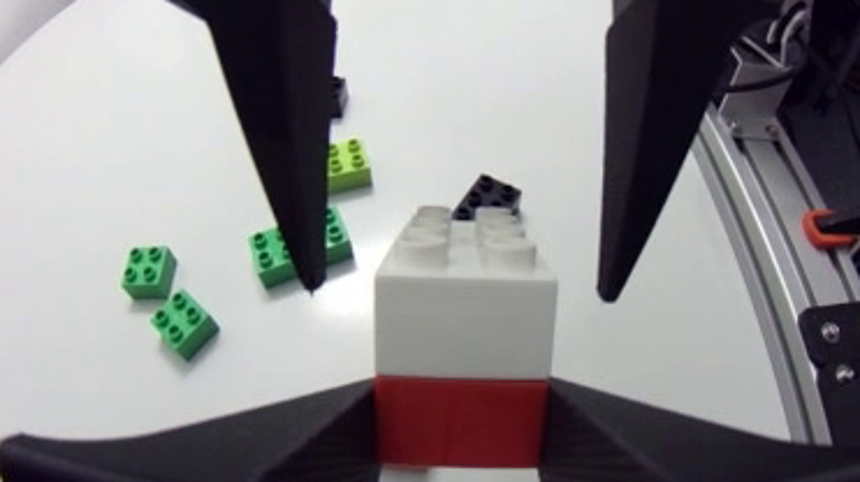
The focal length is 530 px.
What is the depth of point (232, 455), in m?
0.05
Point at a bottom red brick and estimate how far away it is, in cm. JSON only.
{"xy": [450, 422], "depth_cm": 9.8}
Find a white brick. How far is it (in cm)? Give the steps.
Position in the image: (467, 283)
Endpoints: (376, 290), (554, 295)
Size in pixels = sqrt((554 - 376)^2 + (295 - 290)^2) = 178 px
Real size ≈ 3.2 cm
Distance = focal length * real size / size in pixels = 530 * 3.2 / 178 = 9.5 cm
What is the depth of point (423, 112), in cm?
42.7
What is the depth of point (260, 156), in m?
0.11
